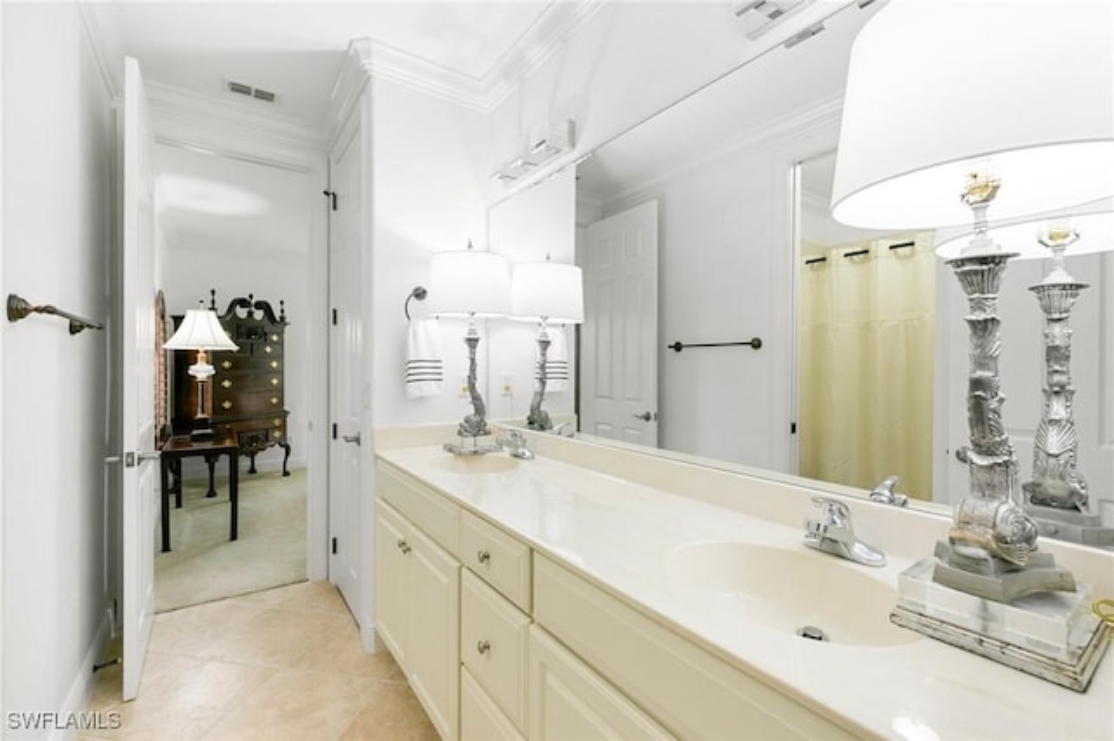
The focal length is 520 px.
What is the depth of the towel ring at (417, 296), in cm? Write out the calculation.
Edge pixels: (425, 287), (405, 317)
True span ≈ 16.0 cm
Span in pixels = √((425 - 405)² + (317 - 287)²) = 36 px
Distance from the camera = focal length · true span / span in pixels = 520 · 16.0 / 36 = 231.1 cm
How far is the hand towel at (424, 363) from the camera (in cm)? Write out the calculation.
Edge pixels: (421, 319), (424, 397)
True span ≈ 33.6 cm
Span in pixels = √((424 - 421)² + (397 - 319)²) = 78 px
Distance from the camera = focal length · true span / span in pixels = 520 · 33.6 / 78 = 224.0 cm
